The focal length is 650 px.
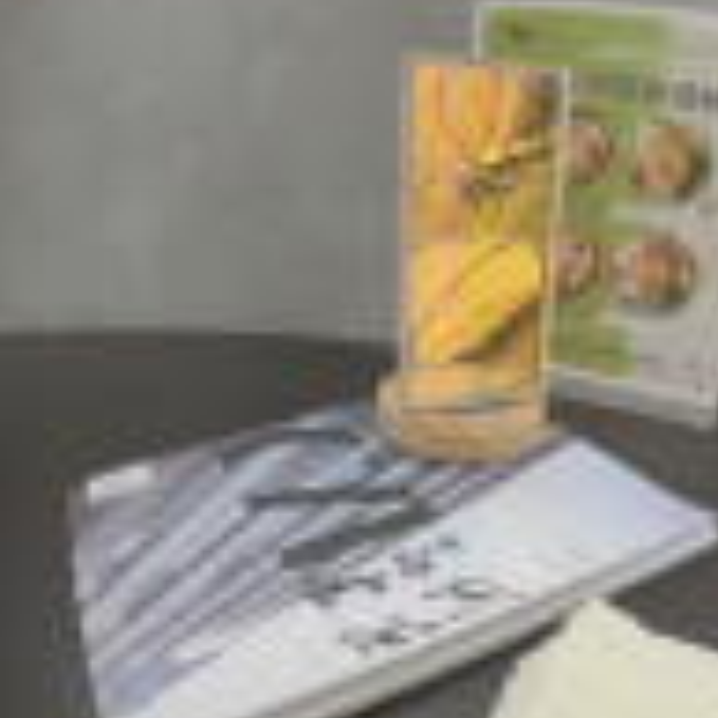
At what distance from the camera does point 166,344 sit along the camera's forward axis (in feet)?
2.16

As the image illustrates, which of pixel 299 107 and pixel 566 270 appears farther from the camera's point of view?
pixel 299 107

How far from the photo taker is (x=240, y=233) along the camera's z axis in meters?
0.63

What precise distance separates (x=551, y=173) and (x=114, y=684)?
32.1cm

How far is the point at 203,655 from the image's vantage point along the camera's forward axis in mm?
234

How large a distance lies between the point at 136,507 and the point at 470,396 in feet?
0.66

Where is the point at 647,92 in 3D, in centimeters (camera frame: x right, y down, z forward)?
(18.2, -19.9, 39.5)

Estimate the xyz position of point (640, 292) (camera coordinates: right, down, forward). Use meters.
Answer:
(0.196, -0.055, 0.437)

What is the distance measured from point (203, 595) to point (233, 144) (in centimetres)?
46.1

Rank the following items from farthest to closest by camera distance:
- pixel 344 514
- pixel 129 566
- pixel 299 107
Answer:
1. pixel 299 107
2. pixel 344 514
3. pixel 129 566

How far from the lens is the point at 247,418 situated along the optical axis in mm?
467

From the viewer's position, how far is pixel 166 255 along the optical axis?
0.67 m

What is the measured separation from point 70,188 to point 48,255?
0.320ft

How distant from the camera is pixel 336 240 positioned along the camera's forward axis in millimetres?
587

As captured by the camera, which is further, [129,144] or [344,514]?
[129,144]

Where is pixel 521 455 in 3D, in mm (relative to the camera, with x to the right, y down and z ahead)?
(96, 56, 374)

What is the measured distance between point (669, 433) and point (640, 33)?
0.970ft

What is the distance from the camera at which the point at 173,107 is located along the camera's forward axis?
0.62 meters

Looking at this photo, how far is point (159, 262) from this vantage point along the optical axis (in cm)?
68.3

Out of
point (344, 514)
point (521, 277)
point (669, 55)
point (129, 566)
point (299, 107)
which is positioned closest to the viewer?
point (129, 566)

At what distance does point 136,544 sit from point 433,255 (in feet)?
0.70

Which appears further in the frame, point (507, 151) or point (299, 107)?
point (299, 107)

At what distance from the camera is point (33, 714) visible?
216 mm
